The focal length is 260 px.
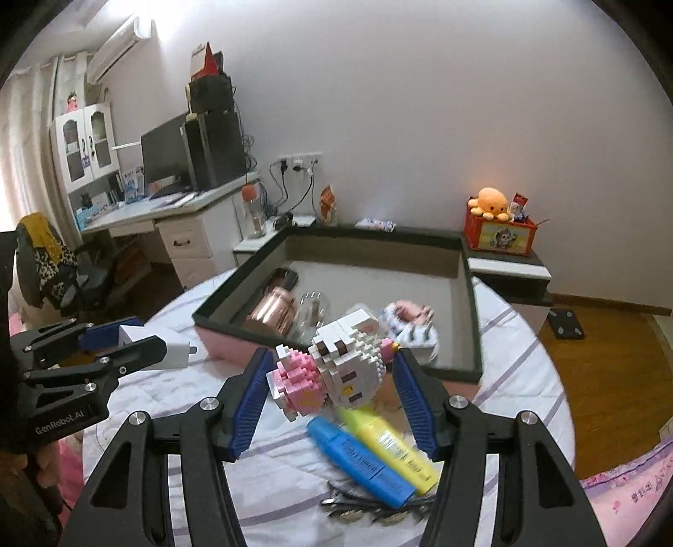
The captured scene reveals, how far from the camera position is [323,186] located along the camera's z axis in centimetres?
127.2

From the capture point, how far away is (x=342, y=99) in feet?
3.22

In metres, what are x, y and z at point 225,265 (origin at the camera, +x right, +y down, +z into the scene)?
(-0.491, -0.108, 1.134)

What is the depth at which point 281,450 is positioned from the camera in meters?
0.18

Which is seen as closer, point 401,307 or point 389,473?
point 389,473

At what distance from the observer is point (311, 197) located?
4.334 feet

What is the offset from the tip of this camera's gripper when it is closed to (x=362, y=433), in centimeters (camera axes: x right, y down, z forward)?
(2.3, 7.6, 4.8)

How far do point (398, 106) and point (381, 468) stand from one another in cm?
126.9

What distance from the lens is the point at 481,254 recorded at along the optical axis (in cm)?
100.2

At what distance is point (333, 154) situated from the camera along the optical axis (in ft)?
3.81

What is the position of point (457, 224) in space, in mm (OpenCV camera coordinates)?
(645, -327, 1197)

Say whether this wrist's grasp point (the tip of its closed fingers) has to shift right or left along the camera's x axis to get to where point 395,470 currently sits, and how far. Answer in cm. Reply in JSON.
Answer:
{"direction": "right", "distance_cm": 4.4}

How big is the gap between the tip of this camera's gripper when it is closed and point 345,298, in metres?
0.21

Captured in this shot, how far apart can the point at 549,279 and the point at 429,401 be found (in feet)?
3.86

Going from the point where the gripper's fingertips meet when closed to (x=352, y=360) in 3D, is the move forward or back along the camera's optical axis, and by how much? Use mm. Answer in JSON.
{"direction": "back", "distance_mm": 36}

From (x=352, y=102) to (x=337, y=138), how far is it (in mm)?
202

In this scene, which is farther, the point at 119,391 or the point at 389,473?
the point at 119,391

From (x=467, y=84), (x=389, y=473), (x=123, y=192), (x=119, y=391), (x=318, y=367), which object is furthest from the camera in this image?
(x=123, y=192)

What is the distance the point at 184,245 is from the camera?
102.3cm

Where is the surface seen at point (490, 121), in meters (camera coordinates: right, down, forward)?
(0.733, -0.770, 0.845)

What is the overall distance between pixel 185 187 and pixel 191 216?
1.303ft

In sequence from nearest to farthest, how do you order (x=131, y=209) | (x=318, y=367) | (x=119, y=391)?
(x=318, y=367) → (x=119, y=391) → (x=131, y=209)

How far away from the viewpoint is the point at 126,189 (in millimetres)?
1524

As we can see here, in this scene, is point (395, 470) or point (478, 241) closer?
point (395, 470)

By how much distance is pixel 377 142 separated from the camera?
1073mm

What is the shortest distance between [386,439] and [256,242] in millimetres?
1145

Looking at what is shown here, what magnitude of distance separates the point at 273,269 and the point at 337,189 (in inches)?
39.58
